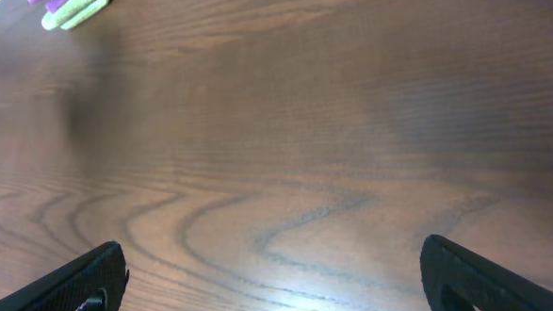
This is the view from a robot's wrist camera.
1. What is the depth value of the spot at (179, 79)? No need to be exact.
Maybe 38 centimetres.
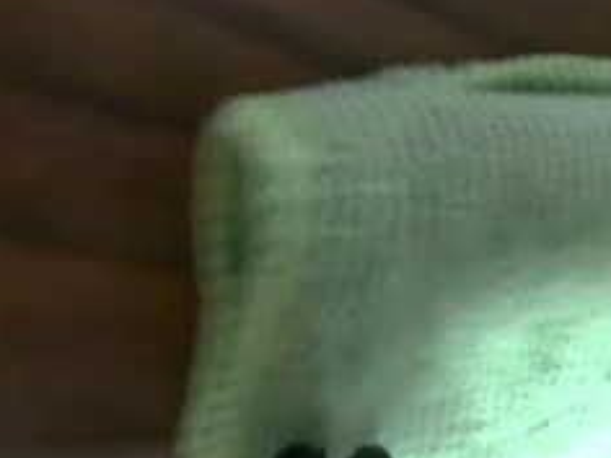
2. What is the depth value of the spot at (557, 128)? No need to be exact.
Maybe 9 centimetres.
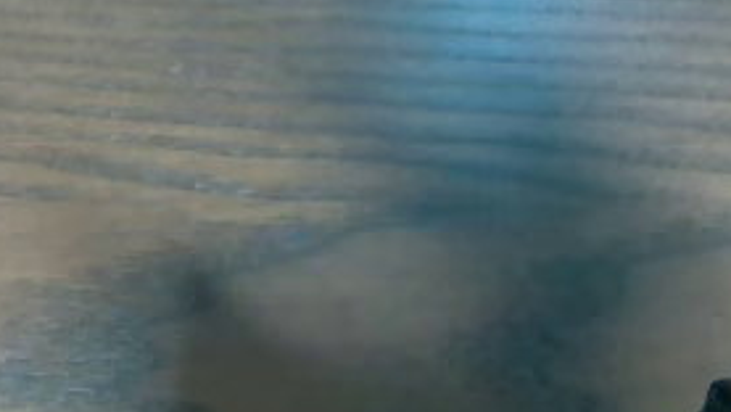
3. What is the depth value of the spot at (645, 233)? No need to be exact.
Maybe 20 centimetres.
